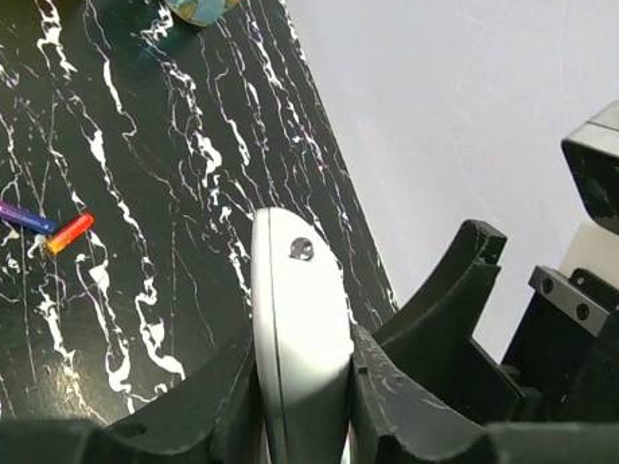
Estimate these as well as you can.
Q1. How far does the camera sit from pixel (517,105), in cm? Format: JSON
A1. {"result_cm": 67}

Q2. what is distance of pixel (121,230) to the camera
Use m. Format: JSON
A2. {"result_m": 0.42}

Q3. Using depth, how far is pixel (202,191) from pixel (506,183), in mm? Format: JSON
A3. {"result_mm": 407}

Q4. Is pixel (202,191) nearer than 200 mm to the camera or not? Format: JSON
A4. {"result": false}

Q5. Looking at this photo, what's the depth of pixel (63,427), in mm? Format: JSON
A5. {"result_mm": 34}

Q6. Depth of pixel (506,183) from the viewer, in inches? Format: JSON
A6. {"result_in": 27}

